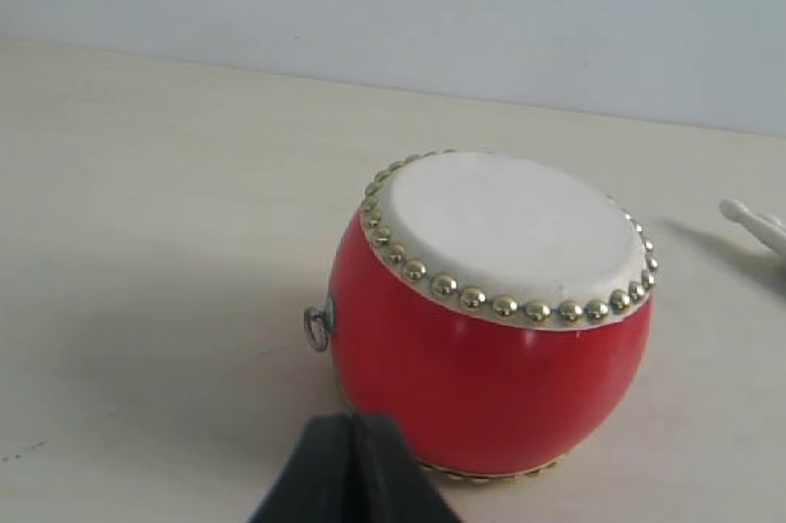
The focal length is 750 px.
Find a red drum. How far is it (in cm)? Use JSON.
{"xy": [482, 320], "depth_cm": 26.9}
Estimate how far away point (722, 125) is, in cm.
68.8
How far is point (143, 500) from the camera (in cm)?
29.9
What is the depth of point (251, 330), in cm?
38.7
